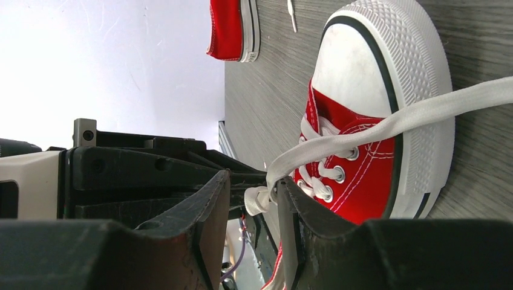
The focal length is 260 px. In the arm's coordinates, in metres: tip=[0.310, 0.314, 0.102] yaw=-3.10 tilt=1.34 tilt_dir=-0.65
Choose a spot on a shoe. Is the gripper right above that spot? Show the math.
Shoe: at (234, 14)
Where the gripper would land: (318, 168)
Offset right in the image ≈ -0.238 m
Offset up in the image ≈ 0.146 m
Image right, in the arm's axes = (cos(yaw), sin(yaw)) = (cos(-3.10), sin(-3.10)) = (-0.999, -0.042)
Image up, in the arm's axes = (-sin(yaw), cos(yaw)) = (0.042, -0.999)
Move = offset right * image right + offset up * image up = -0.238 * (-0.999, -0.042) + 0.146 * (0.042, -0.999) = (0.244, -0.136) m
Target = tip + move = (0.310, 0.314) + (0.244, -0.136) = (0.554, 0.178) m
Length of the move = sqrt(0.244^2 + (-0.136)^2) = 0.279 m
Lined up (within 0.02 m)? 0.279 >= 0.02, so no
